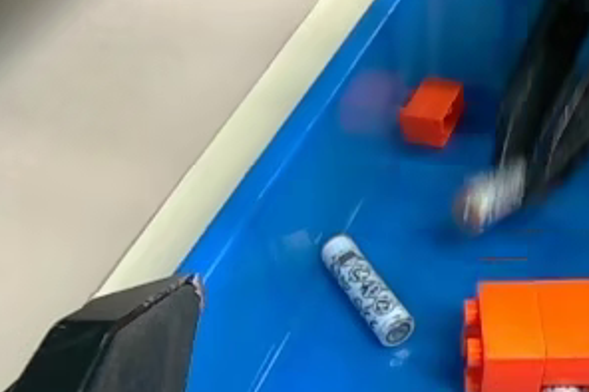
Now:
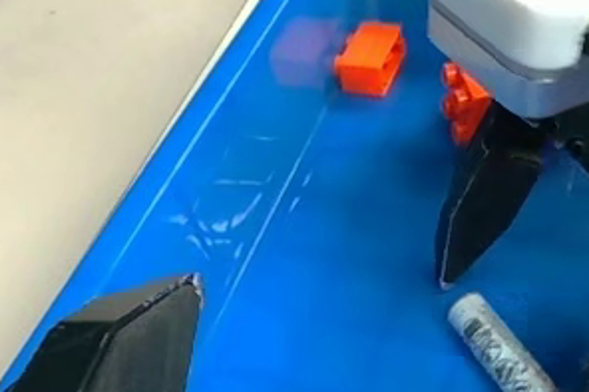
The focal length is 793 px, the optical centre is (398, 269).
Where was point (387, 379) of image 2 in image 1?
out of view
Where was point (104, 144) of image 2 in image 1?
[148, 172]
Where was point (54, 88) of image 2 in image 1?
[104, 118]
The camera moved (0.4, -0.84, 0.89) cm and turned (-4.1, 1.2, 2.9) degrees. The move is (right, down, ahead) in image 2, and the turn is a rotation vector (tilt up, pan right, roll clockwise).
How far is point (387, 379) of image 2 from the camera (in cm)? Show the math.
In image 1: out of view, so can't triangulate
Depth by eye ≈ 23.7 cm
